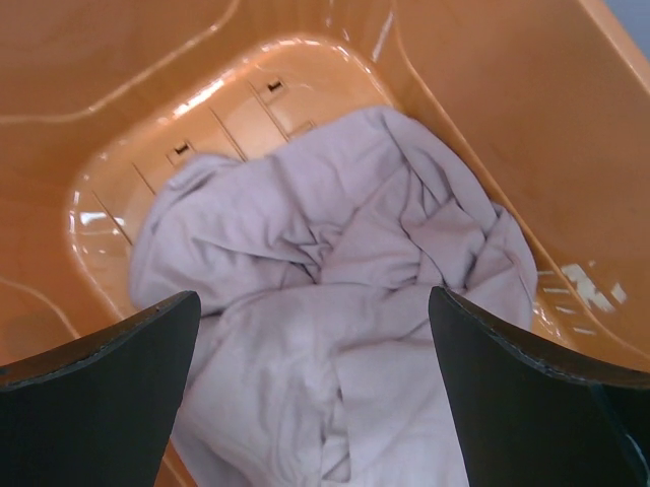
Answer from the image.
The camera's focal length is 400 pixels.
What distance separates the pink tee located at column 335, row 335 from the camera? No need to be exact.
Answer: 23 cm
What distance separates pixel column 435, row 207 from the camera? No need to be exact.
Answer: 26 cm
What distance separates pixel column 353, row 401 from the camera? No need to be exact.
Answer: 22 cm
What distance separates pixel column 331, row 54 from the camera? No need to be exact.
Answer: 28 cm
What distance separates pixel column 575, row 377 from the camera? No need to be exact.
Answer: 7 cm
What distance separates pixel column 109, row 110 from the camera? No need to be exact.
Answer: 24 cm
